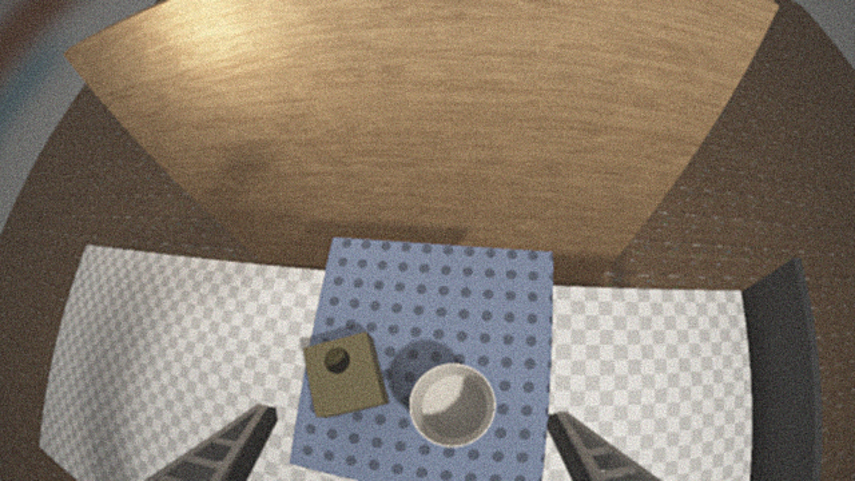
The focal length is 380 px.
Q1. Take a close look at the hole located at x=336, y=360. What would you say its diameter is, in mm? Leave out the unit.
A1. 36

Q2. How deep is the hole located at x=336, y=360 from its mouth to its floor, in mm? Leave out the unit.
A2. 39

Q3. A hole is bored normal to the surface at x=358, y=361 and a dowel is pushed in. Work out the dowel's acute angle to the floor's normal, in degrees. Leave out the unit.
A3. 0

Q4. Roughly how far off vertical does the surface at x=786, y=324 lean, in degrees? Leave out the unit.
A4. 0

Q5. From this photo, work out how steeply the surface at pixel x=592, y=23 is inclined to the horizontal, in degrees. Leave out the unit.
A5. 90

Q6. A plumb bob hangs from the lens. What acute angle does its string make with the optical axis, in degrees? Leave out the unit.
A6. 27

